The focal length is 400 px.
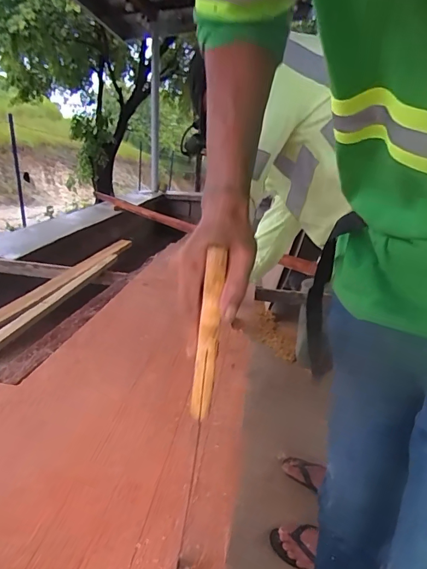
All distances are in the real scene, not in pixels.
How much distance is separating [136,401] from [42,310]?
640 millimetres

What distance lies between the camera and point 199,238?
1.285 feet

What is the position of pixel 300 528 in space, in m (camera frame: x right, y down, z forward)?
(0.225, 0.633, 0.971)

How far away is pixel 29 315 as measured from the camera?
1.131 meters

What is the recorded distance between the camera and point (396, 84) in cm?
29.9

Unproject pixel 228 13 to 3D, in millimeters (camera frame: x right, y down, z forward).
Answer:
(13, -249, 409)

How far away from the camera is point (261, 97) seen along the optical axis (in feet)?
1.439

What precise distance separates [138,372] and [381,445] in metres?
0.447

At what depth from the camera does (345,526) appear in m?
0.543

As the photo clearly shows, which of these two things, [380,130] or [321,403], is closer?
[380,130]

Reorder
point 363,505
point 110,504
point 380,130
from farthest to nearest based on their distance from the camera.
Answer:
1. point 363,505
2. point 110,504
3. point 380,130

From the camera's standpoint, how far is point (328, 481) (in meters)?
0.564

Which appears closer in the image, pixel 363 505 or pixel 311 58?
pixel 363 505

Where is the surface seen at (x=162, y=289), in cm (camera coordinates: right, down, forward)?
(-16.3, 2.4, 128.3)

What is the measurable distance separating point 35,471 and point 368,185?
1.723 ft

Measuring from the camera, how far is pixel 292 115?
765mm

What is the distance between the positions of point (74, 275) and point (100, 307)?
42.6cm

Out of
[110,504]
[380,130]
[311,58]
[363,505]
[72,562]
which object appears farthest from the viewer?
[311,58]

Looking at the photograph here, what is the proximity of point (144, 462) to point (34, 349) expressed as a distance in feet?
1.444

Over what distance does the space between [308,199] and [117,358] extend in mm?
503

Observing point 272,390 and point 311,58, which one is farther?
point 272,390

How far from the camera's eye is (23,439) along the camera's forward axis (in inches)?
22.10

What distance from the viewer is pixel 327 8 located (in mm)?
280
